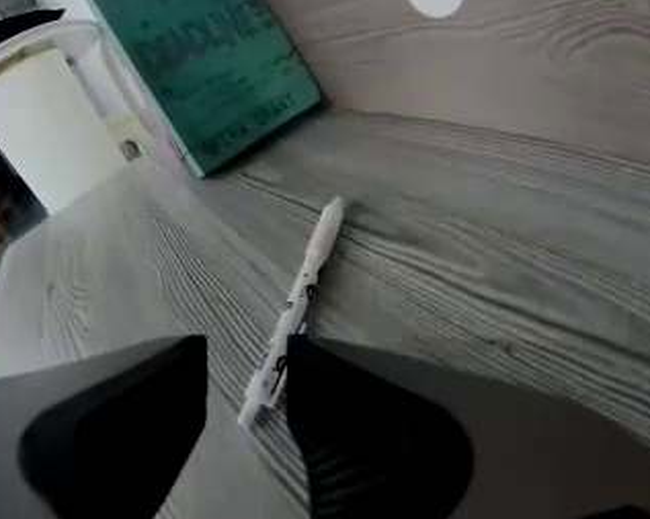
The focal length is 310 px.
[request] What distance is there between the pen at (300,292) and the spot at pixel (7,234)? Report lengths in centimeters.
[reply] It's about 257.2 centimeters.
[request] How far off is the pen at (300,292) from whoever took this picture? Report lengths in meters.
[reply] Around 0.165 meters.
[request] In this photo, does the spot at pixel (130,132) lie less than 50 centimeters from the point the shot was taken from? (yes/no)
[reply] no
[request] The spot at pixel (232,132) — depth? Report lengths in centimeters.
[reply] Approximately 27.2 centimeters.
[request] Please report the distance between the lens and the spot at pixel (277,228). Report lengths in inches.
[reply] Depth: 8.3 inches.
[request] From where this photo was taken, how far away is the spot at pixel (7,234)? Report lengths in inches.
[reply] The camera is 58.7 inches from the spot at pixel (7,234).
